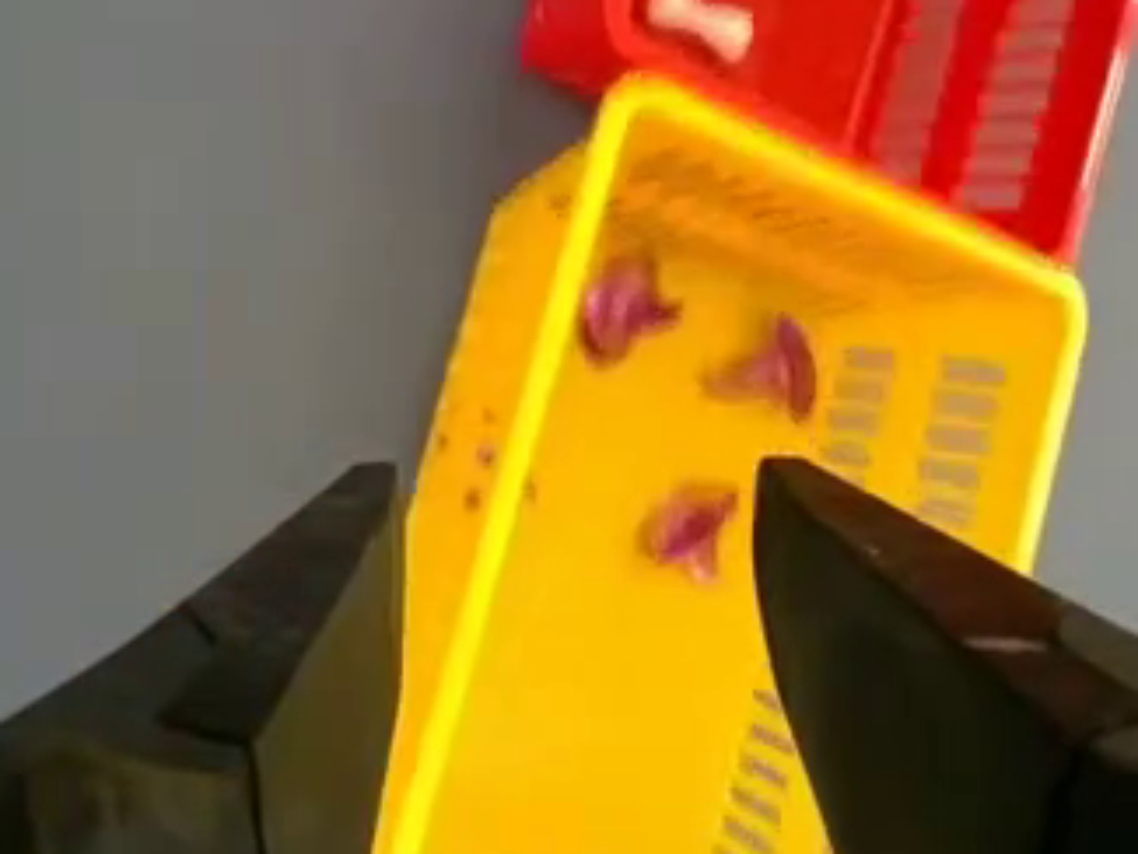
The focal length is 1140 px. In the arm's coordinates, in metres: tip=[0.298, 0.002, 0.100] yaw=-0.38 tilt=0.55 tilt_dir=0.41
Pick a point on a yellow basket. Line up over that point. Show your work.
Yellow basket: pixel (600, 827)
Going straight down, the gripper lands at: (292, 443)
Gap right in the picture ≈ 0.068 m
Gap up in the picture ≈ -0.083 m
Picture right, in the arm's axes = (cos(yaw), sin(yaw)) = (cos(-0.38), sin(-0.38)) = (0.929, -0.371)
Picture up, in the arm's axes = (-sin(yaw), cos(yaw)) = (0.371, 0.929)
Move = gap right × picture right + gap up × picture up = 0.068 × (0.929, -0.371) + (-0.083) × (0.371, 0.929) = (0.032, -0.102) m
Goal = tip + move = (0.298, 0.002) + (0.032, -0.102) = (0.330, -0.100) m
Distance to move = √(0.032² + (-0.102)²) = 0.107 m
Lined up before the move (within 0.02 m)? 0.107 ≥ 0.02, so no
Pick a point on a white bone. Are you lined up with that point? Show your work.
White bone: pixel (677, 12)
Going straight down, the gripper lands at: (292, 443)
Gap right in the picture ≈ 0.080 m
Gap up in the picture ≈ 0.088 m
Picture right, in the arm's axes = (cos(yaw), sin(yaw)) = (cos(-0.38), sin(-0.38)) = (0.929, -0.371)
Picture up, in the arm's axes = (-sin(yaw), cos(yaw)) = (0.371, 0.929)
Move = gap right × picture right + gap up × picture up = 0.080 × (0.929, -0.371) + 0.088 × (0.371, 0.929) = (0.107, 0.052) m
Goal = tip + move = (0.298, 0.002) + (0.107, 0.052) = (0.405, 0.054) m
Distance to move = √(0.107² + 0.052²) = 0.119 m
Lined up (within 0.02 m)? 0.119 ≥ 0.02, so no
